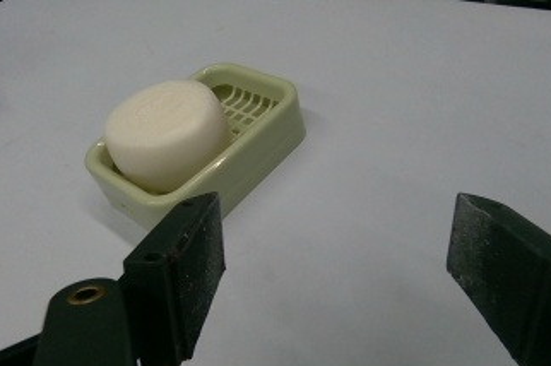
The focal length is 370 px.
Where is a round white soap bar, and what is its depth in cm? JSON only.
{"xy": [166, 127], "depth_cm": 19.3}
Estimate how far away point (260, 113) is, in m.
0.252
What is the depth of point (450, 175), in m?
0.216
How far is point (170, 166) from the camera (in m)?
0.192
